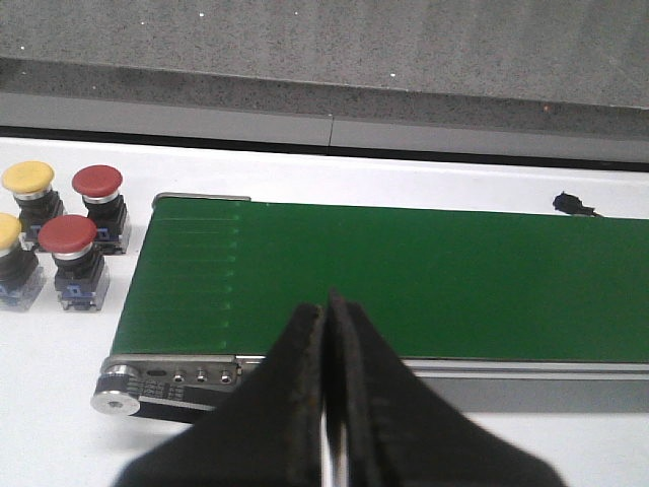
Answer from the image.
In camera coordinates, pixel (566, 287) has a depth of 391 mm.
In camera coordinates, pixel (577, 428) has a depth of 379 mm.
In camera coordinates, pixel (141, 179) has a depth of 534 mm.
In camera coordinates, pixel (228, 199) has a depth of 422 mm.
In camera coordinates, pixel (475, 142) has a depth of 611 mm.
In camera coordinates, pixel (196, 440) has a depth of 60 mm.
